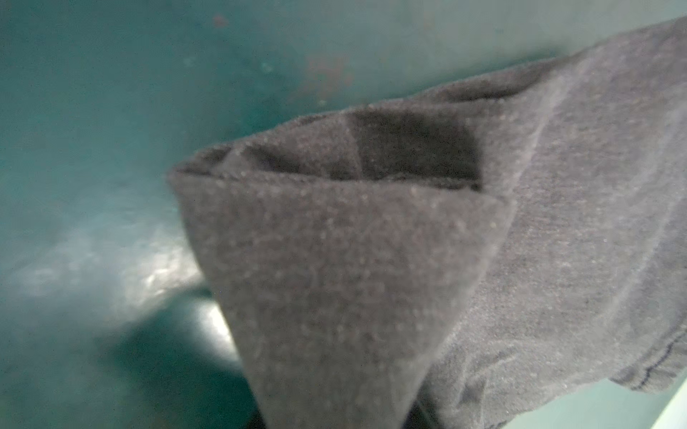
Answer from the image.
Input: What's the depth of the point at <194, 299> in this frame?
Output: approx. 91mm
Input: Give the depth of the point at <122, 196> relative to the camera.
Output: approx. 75mm
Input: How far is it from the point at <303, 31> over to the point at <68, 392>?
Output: approx. 143mm
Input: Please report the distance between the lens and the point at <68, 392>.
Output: approx. 85mm
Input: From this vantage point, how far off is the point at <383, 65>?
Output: approx. 89mm
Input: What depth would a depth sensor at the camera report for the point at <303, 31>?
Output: approx. 78mm
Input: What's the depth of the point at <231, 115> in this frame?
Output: approx. 78mm
